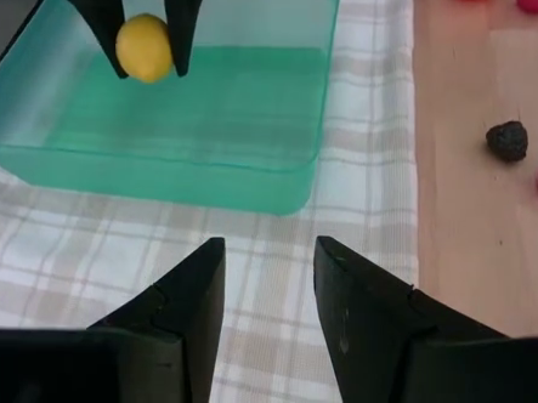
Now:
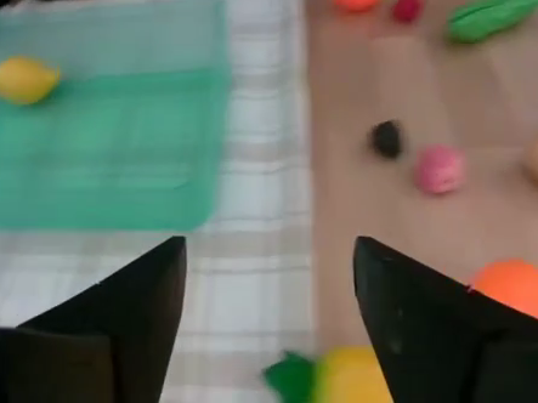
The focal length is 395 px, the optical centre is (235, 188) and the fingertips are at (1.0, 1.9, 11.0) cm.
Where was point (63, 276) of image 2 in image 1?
[151, 244]
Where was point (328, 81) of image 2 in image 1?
[438, 73]
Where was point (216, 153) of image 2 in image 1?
[316, 139]
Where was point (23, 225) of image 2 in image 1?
[115, 189]
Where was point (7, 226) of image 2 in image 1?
[96, 189]
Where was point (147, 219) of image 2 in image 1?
[239, 198]
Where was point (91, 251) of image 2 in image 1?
[180, 224]
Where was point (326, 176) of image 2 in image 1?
[433, 174]
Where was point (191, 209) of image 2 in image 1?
[286, 193]
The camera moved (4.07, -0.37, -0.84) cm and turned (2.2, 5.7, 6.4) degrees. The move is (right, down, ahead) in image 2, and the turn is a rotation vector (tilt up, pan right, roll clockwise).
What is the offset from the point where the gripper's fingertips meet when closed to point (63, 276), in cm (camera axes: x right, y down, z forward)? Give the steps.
Match in image 1: (151, 244)
Lens distortion: small
With the camera's turn undone = (151, 244) rotated by (-2.2, -5.7, -6.4) degrees = (116, 273)
Disparity in x = 116 - 63 = 53 px
Pixels from centre = 116 - 235 = -119 px
Depth = (focal length · move right - pixels from centre · move ahead) / disparity = (395 · 4.07 - (-119) · (-0.84)) / 53 = (1607.65 - 99.96) / 53 = 1507.69 / 53 = 28.4 cm
Right of the camera = (x - centre x) · depth / focal length = (63 - 235) · 28.4 / 395 = -12.4 cm
Down from the camera = (y - centre y) · depth / focal length = (276 - 188) · 28.4 / 395 = 6.3 cm
Offset = (right, down, depth) - fingertips = (-12.4, 6.3, 28.4) - (1.0, 1.9, 11.0) = (-13.4, 4.4, 17.4) cm
Would the fingertips close on that exact spot? no
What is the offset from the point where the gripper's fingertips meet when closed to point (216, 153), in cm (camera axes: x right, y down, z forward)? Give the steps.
Match in image 1: (316, 139)
Lens distortion: small
With the camera's turn undone = (316, 139) rotated by (-2.2, -5.7, -6.4) degrees = (271, 149)
Disparity in x = 271 - 216 = 55 px
Pixels from centre = 271 - 235 = 36 px
Depth = (focal length · move right - pixels from centre · move ahead) / disparity = (395 · 4.07 - 36 · (-0.84)) / 55 = (1607.65 - (-30.24)) / 55 = 1637.89 / 55 = 29.8 cm
Right of the camera = (x - centre x) · depth / focal length = (216 - 235) · 29.8 / 395 = -1.4 cm
Down from the camera = (y - centre y) · depth / focal length = (153 - 188) · 29.8 / 395 = -2.6 cm
Offset = (right, down, depth) - fingertips = (-1.4, -2.6, 29.8) - (1.0, 1.9, 11.0) = (-2.4, -4.5, 18.8) cm
Would the fingertips close on that exact spot? no
